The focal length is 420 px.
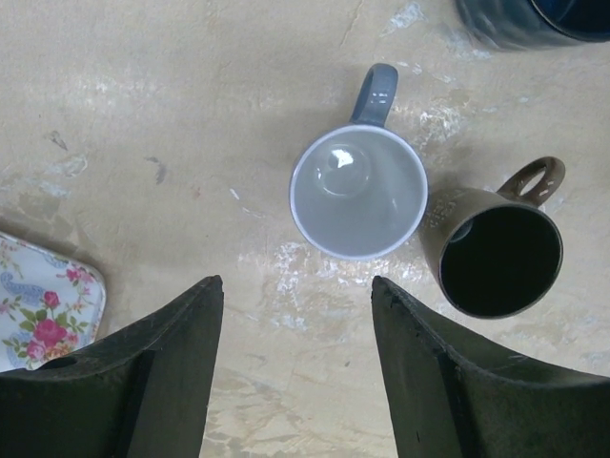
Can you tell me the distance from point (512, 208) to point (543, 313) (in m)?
0.143

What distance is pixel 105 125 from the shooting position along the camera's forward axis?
276mm

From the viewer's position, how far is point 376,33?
0.263 m

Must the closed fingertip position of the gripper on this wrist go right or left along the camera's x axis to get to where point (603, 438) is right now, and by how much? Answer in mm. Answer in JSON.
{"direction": "right", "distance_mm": 34}

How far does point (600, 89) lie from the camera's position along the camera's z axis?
0.276 metres

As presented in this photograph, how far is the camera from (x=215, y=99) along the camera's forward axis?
273 millimetres

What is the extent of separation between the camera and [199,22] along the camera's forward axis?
258 millimetres

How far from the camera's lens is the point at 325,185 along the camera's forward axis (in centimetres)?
28.3

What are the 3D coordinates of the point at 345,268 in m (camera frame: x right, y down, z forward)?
(0.030, 0.030, 0.312)

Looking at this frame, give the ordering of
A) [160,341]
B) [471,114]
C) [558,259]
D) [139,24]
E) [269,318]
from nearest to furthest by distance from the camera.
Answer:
[160,341], [558,259], [139,24], [471,114], [269,318]

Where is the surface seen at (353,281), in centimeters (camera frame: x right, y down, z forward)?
(3.6, 4.0, 31.5)

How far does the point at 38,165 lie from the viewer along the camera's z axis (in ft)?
0.931

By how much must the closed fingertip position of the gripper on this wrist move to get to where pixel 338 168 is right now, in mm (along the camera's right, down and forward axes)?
(26, -69, 134)

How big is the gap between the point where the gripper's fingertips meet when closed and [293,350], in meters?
0.199

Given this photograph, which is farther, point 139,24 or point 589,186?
point 589,186

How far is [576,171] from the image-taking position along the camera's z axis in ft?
0.961

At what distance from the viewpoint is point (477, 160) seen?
289 mm

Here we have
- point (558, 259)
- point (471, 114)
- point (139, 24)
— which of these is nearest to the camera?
point (558, 259)

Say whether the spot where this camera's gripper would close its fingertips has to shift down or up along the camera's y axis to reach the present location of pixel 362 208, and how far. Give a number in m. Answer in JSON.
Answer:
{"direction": "up", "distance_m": 0.041}

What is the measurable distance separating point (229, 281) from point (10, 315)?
173 millimetres

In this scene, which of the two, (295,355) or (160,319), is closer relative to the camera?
(160,319)

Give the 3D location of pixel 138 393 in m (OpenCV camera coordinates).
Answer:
(-0.028, 0.028, 0.069)

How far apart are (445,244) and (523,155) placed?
12.3cm

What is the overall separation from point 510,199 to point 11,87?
315mm

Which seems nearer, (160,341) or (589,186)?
(160,341)

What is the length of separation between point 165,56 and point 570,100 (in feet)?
0.882

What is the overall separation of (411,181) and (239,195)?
128 mm
